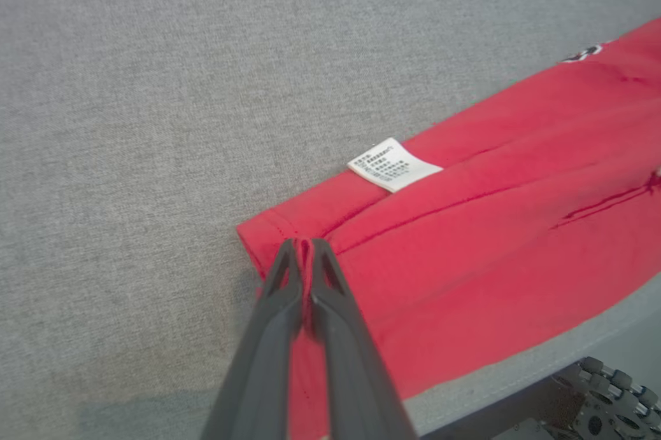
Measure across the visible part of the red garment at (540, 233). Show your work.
Real size: about 13.0 cm
Edge pixels: (476, 105), (584, 319)
Apparent size = sqrt((584 - 476)^2 + (319 - 105)^2) = 240 px
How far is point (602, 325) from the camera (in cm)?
18.4
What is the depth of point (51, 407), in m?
0.12
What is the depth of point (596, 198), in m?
0.16
